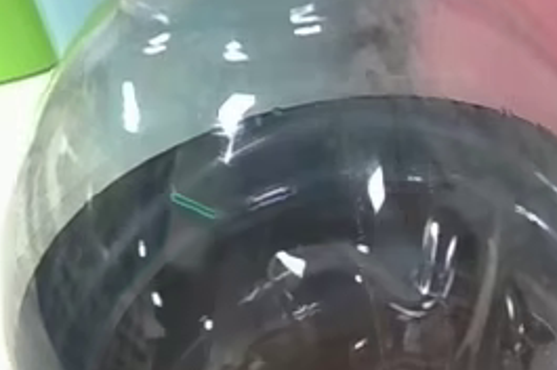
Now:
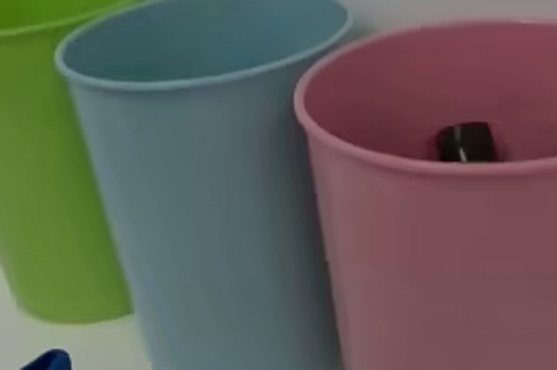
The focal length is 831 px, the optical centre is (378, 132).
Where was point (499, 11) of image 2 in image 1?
out of view
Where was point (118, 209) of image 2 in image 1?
out of view
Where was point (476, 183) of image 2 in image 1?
out of view
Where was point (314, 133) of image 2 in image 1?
out of view
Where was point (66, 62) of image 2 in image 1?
out of view
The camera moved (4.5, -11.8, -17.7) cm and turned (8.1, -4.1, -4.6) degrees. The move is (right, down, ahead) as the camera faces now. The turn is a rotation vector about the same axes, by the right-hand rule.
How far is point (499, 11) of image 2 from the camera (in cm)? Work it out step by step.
Match in image 1: out of view, so can't triangulate
Depth by eye: about 45.0 cm
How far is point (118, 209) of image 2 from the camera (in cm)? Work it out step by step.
Match in image 1: out of view, so can't triangulate
Depth by eye: about 44.9 cm
